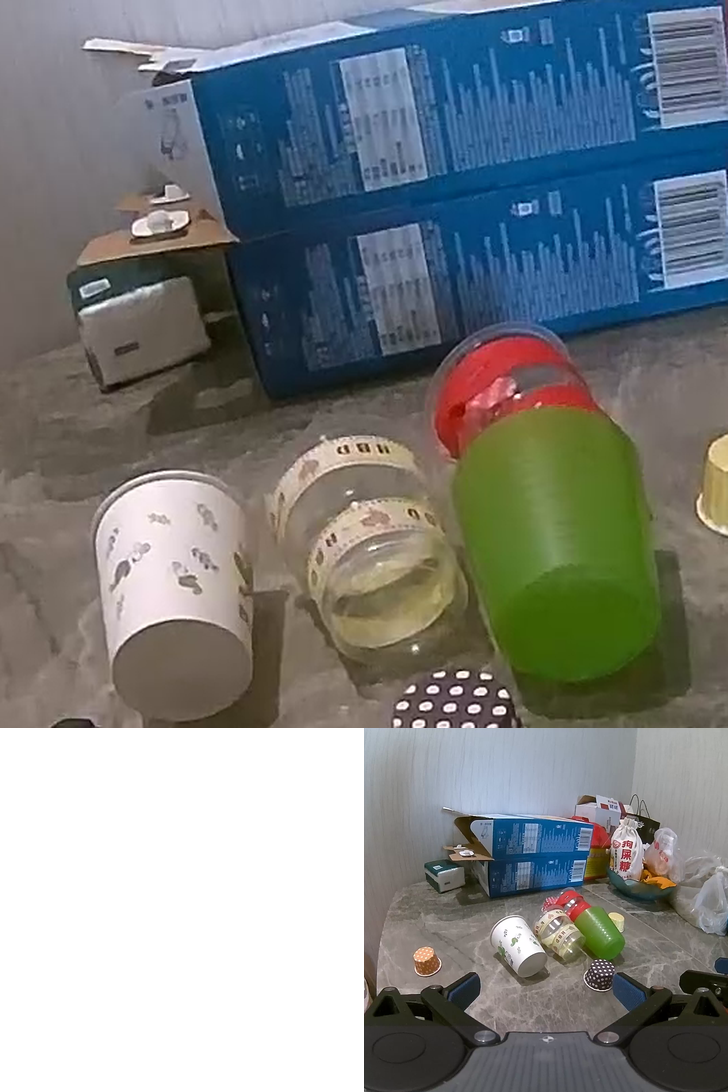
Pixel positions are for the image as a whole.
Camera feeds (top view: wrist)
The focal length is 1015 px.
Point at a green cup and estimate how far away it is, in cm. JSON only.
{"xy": [557, 557], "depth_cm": 31.6}
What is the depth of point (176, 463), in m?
0.55
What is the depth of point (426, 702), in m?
0.30
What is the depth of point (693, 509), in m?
0.42
